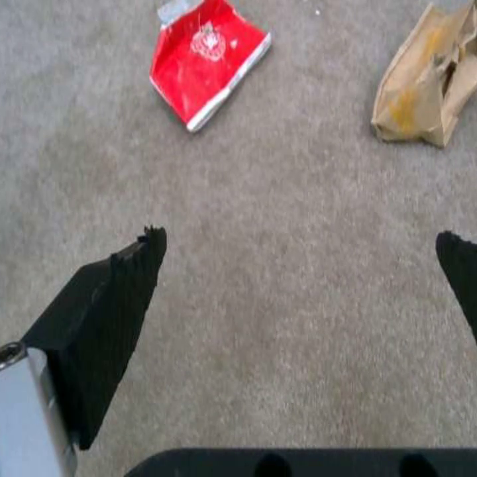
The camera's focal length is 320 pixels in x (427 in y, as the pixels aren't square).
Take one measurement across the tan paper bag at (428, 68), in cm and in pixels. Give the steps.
Real size: about 10.0 cm
Edges: (398, 50), (472, 94)
Size in the image = sqrt((472 - 398)^2 + (94 - 50)^2) = 86 px
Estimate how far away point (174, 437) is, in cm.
24.1
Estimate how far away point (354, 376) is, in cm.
27.0
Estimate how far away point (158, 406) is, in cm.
25.1
